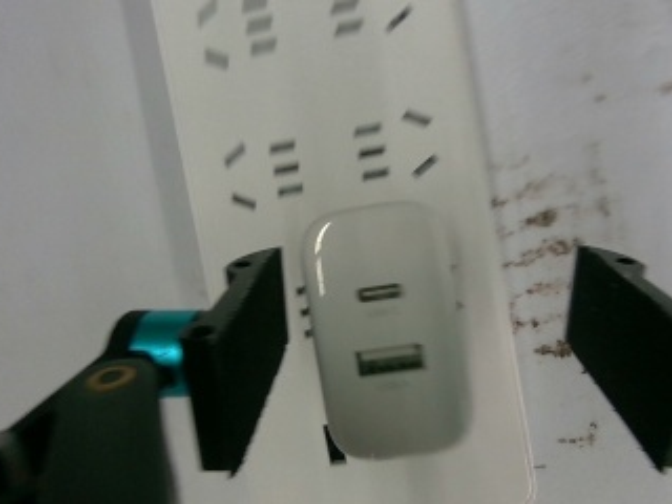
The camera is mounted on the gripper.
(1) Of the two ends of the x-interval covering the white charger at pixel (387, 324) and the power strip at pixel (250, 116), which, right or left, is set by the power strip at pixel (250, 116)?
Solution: Left
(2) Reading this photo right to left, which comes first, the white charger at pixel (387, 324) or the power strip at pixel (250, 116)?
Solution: The white charger
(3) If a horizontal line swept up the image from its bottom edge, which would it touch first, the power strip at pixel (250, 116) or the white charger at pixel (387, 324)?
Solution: The white charger
